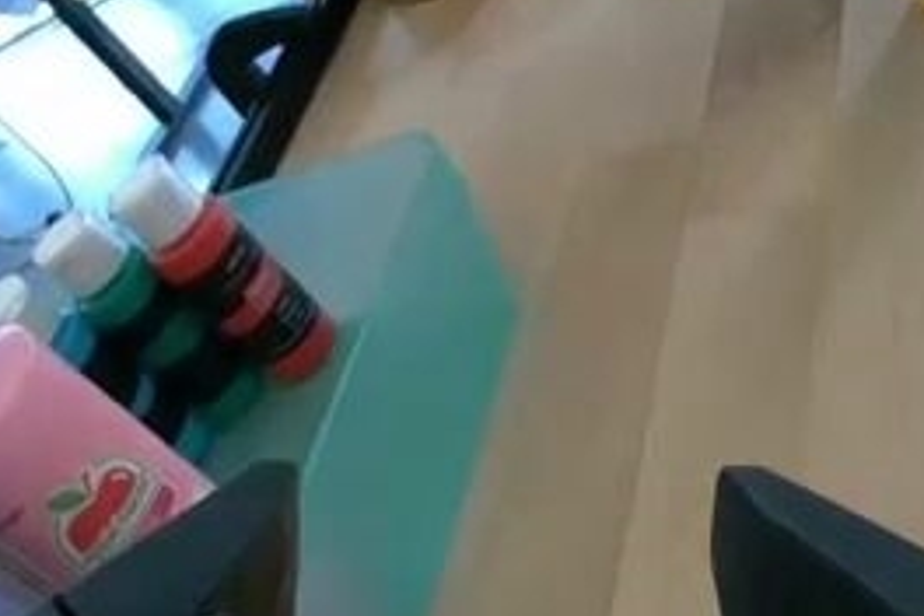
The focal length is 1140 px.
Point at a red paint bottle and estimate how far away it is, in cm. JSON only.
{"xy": [215, 264], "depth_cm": 41.0}
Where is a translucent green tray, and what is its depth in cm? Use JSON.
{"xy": [369, 421], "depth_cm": 31.4}
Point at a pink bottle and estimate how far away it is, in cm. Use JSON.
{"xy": [26, 463], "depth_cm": 26.0}
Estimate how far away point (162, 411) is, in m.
0.434
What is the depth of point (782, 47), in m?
0.400
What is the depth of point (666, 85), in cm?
42.7
